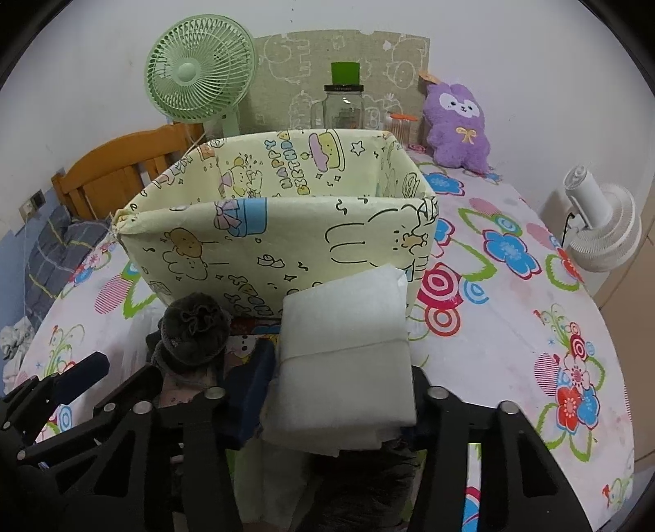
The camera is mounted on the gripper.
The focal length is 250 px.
Compared with pixel (145,242), is pixel (420,338) farther from the camera?
[A] No [B] Yes
Answer: [B]
How much distance separates the camera from pixel (337,313)?
[A] 3.9 cm [B] 19.3 cm [C] 6.7 cm [D] 11.3 cm
Answer: [D]
depth check: pixel (492,107) vs pixel (292,298), which is farther
[A] pixel (292,298) [B] pixel (492,107)
Answer: [B]
How far does pixel (292,298) sit from pixel (492,107)?
[A] 64.5 cm [B] 43.6 cm [C] 95.3 cm
Answer: [A]
In three-dimensional space, how far apart are pixel (347,315) and pixel (420,338)?
[A] 8.1 cm [B] 2.3 cm [C] 4.3 cm [D] 15.3 cm
Answer: [A]
Determine whether pixel (347,315) is positioned at a distance of less than 6 cm from the camera.
[A] Yes [B] No
Answer: [B]
